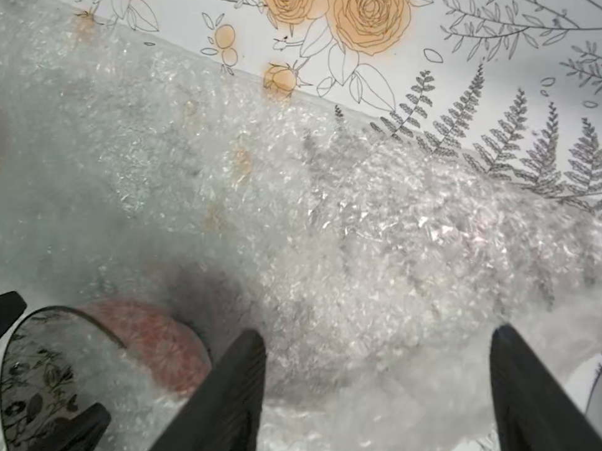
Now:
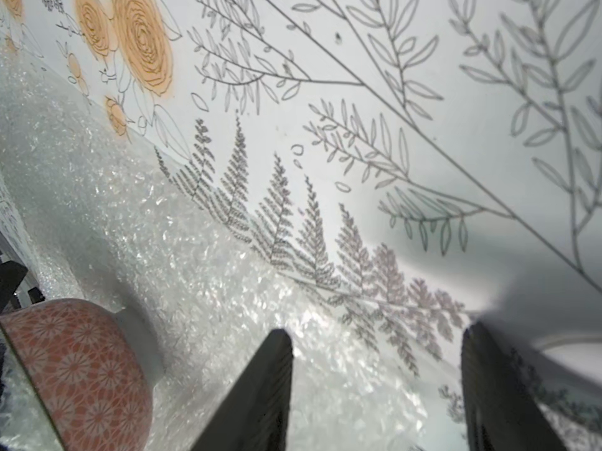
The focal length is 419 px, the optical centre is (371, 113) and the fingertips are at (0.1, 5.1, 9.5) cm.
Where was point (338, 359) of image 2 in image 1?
[547, 255]
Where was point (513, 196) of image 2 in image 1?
out of view
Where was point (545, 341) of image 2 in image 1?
out of view
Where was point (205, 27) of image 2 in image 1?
out of view
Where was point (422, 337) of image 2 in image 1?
out of view
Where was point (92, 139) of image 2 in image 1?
[221, 111]
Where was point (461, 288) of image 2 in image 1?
out of view
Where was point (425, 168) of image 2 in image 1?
out of view
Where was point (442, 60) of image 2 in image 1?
out of view
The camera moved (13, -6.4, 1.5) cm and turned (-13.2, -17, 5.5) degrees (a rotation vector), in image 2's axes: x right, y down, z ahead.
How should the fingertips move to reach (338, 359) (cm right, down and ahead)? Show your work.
In image 1: (547, 255)
Lens distortion: small
Corrected for the turn = (547, 255) rotated by (13.2, 17, -5.5) degrees = (716, 144)
Disparity in x = 716 - 338 = 378 px
Pixels from centre = 716 - 371 = 345 px
Depth = (focal length · move right - pixels from centre · move ahead) / disparity = (419 · 13 - 345 · 1.5) / 378 = (5447 - 517.5) / 378 = 4929.5 / 378 = 13.0 cm
Right of the camera ≈ -1.0 cm
Down from the camera ≈ 7.1 cm
From the fingertips = (right, down, depth) - fingertips = (-1.0, 7.1, 13.0) - (0.1, 5.1, 9.5) = (-1.1, 2.0, 3.5) cm
Between the fingers? no
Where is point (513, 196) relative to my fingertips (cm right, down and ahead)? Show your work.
In image 1: out of view, so can't triangulate
Depth ≈ 7.7 cm
Right of the camera = (x - centre x) · depth / focal length = (513 - 371) · 7.7 / 419 = 2.6 cm
Down from the camera = (y - centre y) · depth / focal length = (196 - 113) · 7.7 / 419 = 1.5 cm
From the fingertips = (right, down, depth) - fingertips = (2.6, 1.5, 7.7) - (0.1, 5.1, 9.5) = (2.5, -3.6, -1.8) cm
Between the fingers? no
